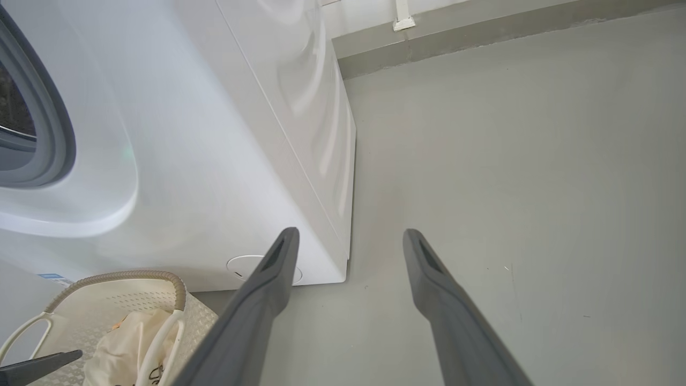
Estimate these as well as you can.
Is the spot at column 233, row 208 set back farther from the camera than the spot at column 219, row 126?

Yes.

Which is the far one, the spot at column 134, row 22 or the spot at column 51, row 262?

spot at column 51, row 262

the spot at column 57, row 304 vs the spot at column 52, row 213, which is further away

spot at column 57, row 304

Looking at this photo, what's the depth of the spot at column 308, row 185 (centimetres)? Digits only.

29.4

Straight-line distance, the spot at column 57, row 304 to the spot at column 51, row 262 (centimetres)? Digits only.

6.7

